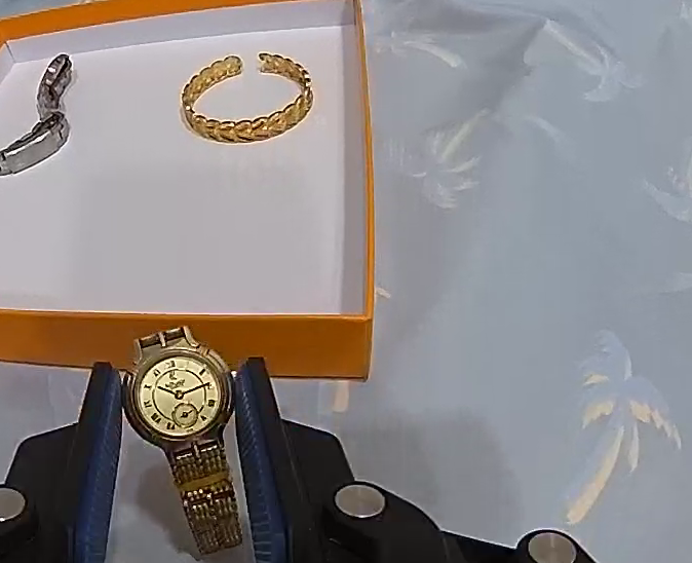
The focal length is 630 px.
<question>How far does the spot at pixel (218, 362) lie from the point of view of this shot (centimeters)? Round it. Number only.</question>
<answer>12</answer>
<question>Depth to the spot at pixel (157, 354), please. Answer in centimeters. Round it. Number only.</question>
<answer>12</answer>
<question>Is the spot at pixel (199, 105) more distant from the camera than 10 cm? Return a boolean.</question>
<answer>True</answer>
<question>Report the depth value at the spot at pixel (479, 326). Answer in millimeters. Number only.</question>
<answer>199</answer>
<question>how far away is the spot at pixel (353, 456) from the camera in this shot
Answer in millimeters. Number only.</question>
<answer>175</answer>
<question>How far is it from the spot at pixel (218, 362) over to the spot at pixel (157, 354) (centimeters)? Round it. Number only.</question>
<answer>1</answer>
